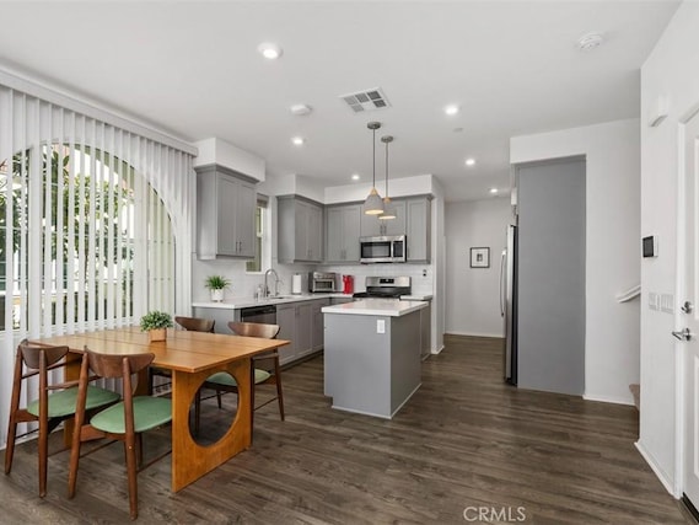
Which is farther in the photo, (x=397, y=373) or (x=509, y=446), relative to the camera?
(x=397, y=373)

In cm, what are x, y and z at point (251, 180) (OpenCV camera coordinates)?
(-128, -107, 479)

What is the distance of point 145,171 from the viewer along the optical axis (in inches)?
146

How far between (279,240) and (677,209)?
480 cm

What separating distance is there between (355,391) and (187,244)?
96.7 inches

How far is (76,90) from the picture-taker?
2.95 meters

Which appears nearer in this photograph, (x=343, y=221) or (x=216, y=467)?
(x=216, y=467)

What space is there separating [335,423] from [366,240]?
3.52 metres

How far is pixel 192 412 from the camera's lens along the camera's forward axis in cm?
338

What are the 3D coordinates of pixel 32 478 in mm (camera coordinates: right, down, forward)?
(-1974, 1346, 2241)

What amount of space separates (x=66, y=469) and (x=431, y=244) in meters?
5.13

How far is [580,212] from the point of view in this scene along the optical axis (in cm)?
400

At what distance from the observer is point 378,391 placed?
3.37m

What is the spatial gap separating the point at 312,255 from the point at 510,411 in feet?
12.4

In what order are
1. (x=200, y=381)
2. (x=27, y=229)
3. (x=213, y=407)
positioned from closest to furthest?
1. (x=200, y=381)
2. (x=27, y=229)
3. (x=213, y=407)

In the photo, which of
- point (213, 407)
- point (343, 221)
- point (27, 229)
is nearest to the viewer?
point (27, 229)

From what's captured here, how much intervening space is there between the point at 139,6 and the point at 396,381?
332cm

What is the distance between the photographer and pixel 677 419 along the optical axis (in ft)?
7.32

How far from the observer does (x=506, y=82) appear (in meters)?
3.02

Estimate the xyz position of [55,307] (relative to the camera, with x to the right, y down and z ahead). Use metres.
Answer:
(-2.40, 0.37, 2.95)

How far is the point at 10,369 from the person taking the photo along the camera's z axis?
2.65m

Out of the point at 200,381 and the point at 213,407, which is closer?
the point at 200,381

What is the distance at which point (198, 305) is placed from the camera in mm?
4231
